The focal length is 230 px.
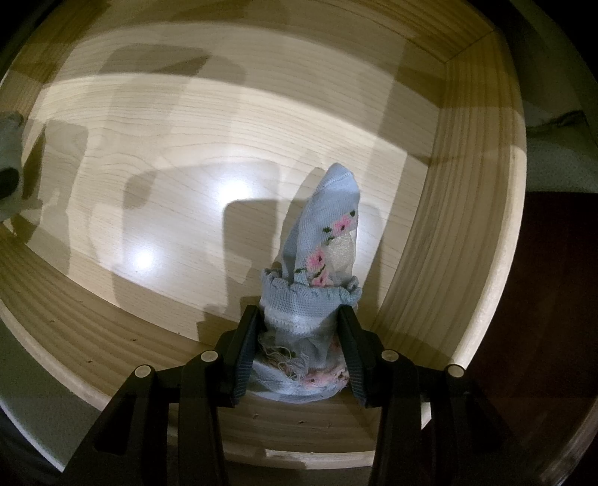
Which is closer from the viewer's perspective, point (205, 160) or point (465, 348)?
point (465, 348)

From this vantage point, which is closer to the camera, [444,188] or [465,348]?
[465,348]

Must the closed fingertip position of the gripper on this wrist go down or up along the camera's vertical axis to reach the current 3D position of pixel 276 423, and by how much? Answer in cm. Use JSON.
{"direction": "down", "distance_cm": 5.8}

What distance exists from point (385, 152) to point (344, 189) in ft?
0.153

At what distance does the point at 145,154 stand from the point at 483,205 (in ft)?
0.604

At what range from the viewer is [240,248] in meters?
0.121

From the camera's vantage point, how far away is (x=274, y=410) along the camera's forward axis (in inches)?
4.37

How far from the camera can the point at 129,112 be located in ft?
0.321

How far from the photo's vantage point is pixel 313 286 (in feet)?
0.342

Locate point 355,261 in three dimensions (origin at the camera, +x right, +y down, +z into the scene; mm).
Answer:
(33, 4, 130)

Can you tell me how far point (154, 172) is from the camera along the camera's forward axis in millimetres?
108

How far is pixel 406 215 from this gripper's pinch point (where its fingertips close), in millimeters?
88

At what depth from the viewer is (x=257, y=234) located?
0.121 metres

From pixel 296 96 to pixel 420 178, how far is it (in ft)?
0.299

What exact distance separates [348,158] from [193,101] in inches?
3.88

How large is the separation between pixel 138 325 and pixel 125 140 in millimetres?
119

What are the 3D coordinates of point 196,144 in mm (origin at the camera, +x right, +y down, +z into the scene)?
(-56, -61, 109)

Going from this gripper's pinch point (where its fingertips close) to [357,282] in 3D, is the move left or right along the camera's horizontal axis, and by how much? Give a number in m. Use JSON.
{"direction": "right", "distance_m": 0.030}

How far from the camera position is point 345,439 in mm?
100

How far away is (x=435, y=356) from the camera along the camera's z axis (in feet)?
0.286

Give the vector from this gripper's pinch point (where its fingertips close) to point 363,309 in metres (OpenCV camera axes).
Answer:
(0.039, -0.002, 0.007)

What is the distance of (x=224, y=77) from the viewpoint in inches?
4.07

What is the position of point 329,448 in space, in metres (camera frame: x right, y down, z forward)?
(0.017, 0.106, 0.091)

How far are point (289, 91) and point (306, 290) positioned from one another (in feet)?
0.363
